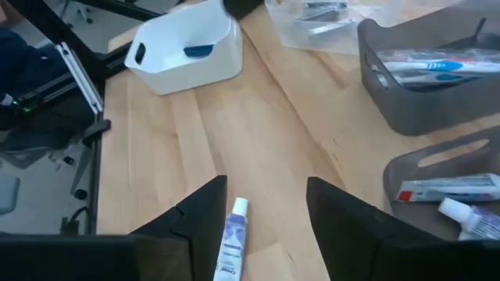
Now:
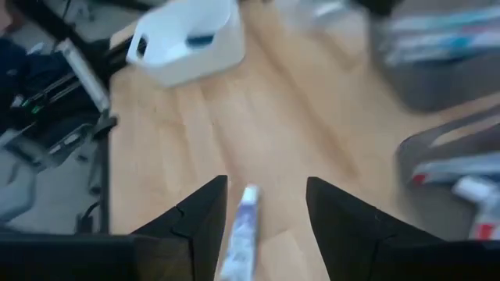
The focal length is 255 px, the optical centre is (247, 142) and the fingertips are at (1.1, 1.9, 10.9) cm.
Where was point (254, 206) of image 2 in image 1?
[243, 218]
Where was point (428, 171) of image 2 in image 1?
[415, 189]
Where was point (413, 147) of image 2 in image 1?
[402, 166]
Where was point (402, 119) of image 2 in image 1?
[392, 139]
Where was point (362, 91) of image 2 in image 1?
[354, 109]
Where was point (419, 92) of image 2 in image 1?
[408, 114]
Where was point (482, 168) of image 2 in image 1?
[466, 189]
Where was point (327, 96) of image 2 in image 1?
[320, 112]
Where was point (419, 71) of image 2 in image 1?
[408, 94]
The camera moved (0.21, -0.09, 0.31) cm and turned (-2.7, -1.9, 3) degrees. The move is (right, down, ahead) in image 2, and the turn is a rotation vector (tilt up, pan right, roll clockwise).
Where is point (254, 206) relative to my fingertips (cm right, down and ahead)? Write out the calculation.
Match in image 1: (243, 218)
Lens distortion: small
Corrected for the turn = (243, 218) rotated by (2.7, 1.9, -3) degrees = (255, 205)
Shift in x = 255 - 254 = 1 px, too small to triangulate
Depth ≈ 28.3 cm
Right of the camera = (x - centre x) × depth / focal length = (254 - 247) × 28.3 / 255 = 0.8 cm
Down from the camera = (y - centre y) × depth / focal length = (206 - 142) × 28.3 / 255 = 7.1 cm
Offset = (right, down, depth) - fingertips = (0.8, 7.1, 28.3) - (1.1, 1.9, 10.9) = (-0.3, 5.2, 17.4) cm
Is that point where the fingertips would close? no
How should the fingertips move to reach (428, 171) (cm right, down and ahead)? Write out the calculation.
Match in image 1: (415, 189)
Lens distortion: small
Corrected for the turn = (415, 189) rotated by (2.7, 1.9, -3) degrees = (428, 168)
Shift in y = 168 - 171 = -3 px, too small to triangulate
Depth ≈ 22.7 cm
Right of the camera ≈ 16.3 cm
Down from the camera ≈ 2.6 cm
Offset = (right, down, depth) - fingertips = (16.3, 2.6, 22.7) - (1.1, 1.9, 10.9) = (15.2, 0.7, 11.8) cm
Is that point where the fingertips would close? no
